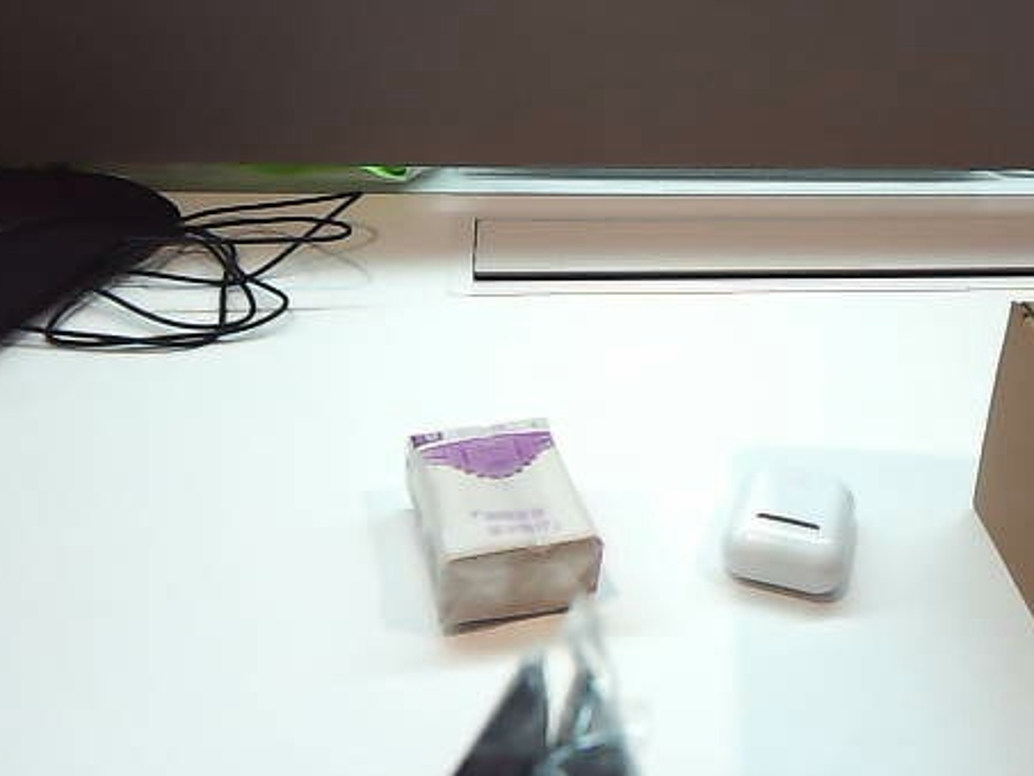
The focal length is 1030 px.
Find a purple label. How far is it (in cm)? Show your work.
Location: (489, 455)
Opposite edges: (435, 461), (542, 453)
Span in the image = √((542 - 435)² + (461 - 453)²) = 107 px
Actual span ≈ 3.8 cm
Distance = focal length × actual span / span in the image = 1030 × 3.8 / 107 = 36.6 cm
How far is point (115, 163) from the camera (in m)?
0.635
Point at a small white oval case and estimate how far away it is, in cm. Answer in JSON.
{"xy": [790, 530], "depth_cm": 34.7}
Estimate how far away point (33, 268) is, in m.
0.504
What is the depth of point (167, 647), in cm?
31.8
